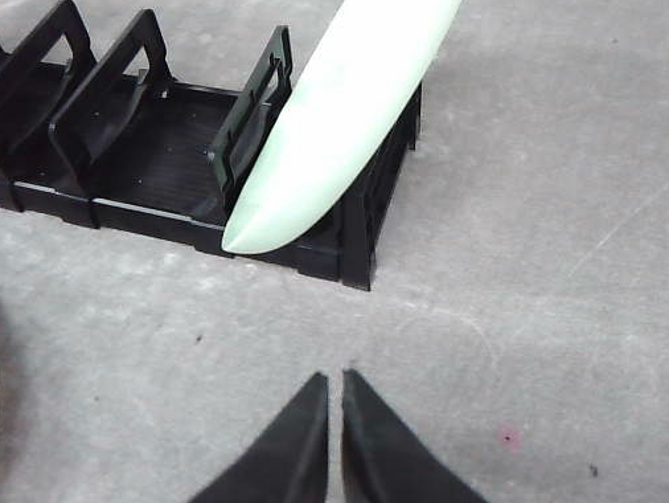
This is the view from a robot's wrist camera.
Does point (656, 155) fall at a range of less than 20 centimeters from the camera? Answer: no
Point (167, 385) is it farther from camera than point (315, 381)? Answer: yes
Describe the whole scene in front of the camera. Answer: A black rack with upright dividers stands on a scuffed grey surface, and a pale green plate rests in its right-hand end. The other slots in view are empty. Two dark gripper fingers reach in from the bottom edge, and there is a small pink mark on the surface at the lower right.
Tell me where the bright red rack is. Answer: The rack is black rather than red, and it stands at the upper left of the photo.
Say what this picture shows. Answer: It shows a pale green plate held in a black slotted rack on a grey surface, with dark gripper fingers at the bottom edge.
